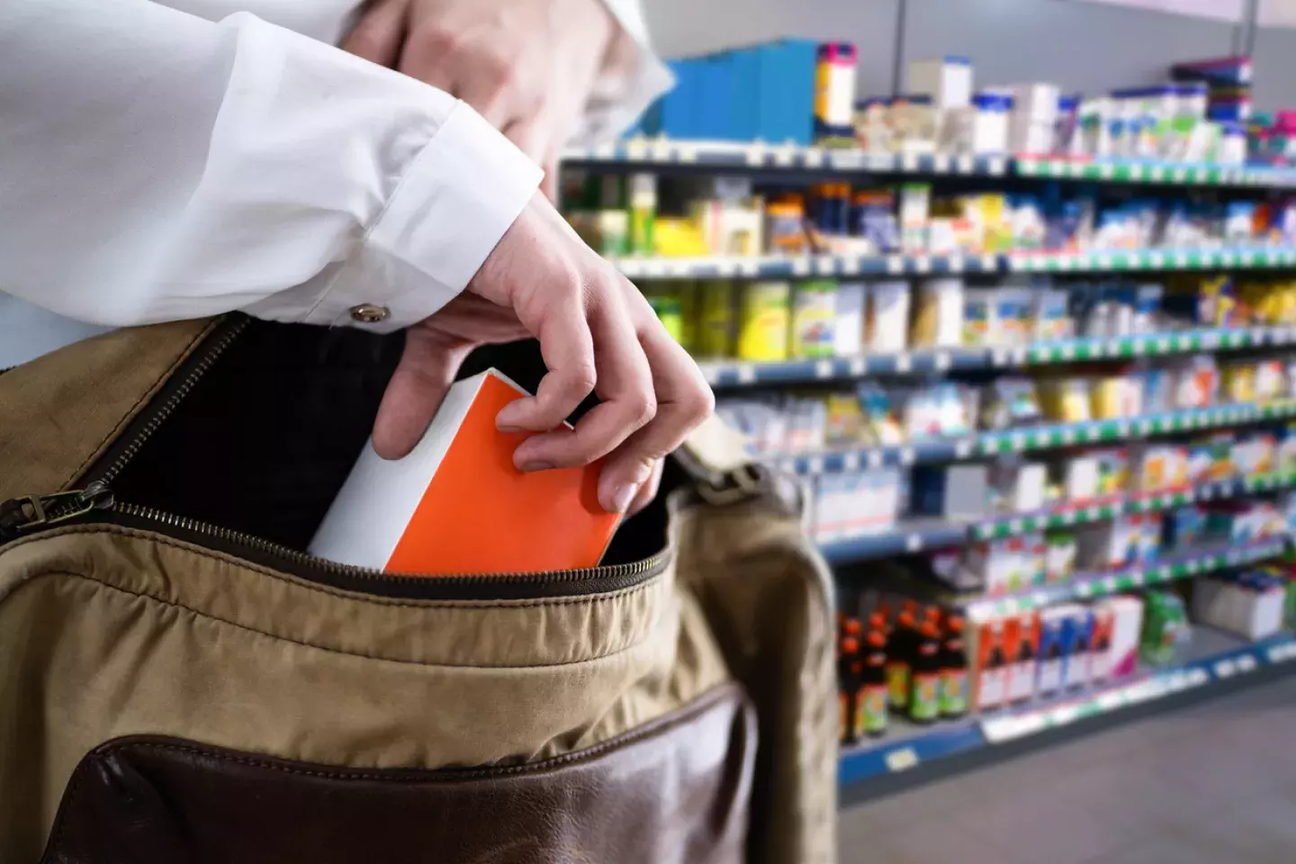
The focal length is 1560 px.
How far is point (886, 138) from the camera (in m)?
3.032
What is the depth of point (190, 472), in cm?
115.1
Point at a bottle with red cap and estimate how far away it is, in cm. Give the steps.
Location: (874, 687)
Opposite edges: (869, 736), (875, 628)
Size in the image = sqrt((875 - 869)**2 + (736 - 628)**2) = 108 px
Actual size ~ 21.3 cm
Depth = focal length * actual size / size in the image = 1560 * 21.3 / 108 = 307.7 cm
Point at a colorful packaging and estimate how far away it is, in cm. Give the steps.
Location: (990, 667)
Opposite edges: (990, 621), (990, 709)
Size in the image = 709 - 621 = 88 px
Actual size ~ 18.7 cm
Depth = focal length * actual size / size in the image = 1560 * 18.7 / 88 = 331.5 cm
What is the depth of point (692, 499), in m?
1.261
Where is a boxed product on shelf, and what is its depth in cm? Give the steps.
Location: (1240, 602)
Opposite edges: (1192, 598), (1283, 607)
Size in the image = sqrt((1283 - 1192)**2 + (607 - 598)**2) = 91 px
Actual size ~ 22.8 cm
Depth = focal length * actual size / size in the image = 1560 * 22.8 / 91 = 390.9 cm
